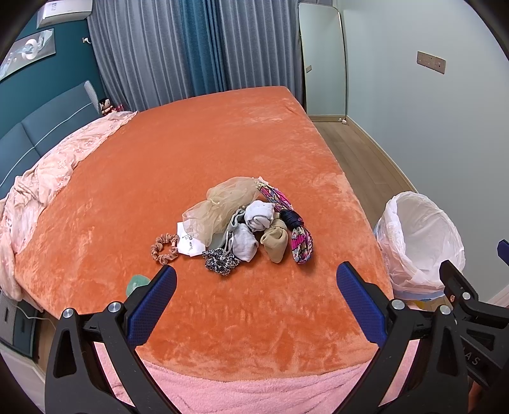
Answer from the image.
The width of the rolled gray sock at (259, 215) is 5 centimetres.
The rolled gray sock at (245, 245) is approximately 5 centimetres in width.
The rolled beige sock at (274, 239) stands 6 centimetres high.
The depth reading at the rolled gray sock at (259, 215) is 35 centimetres.
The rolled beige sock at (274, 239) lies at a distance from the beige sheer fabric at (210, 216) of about 13 centimetres.
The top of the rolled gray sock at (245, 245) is 5 centimetres above the bed.
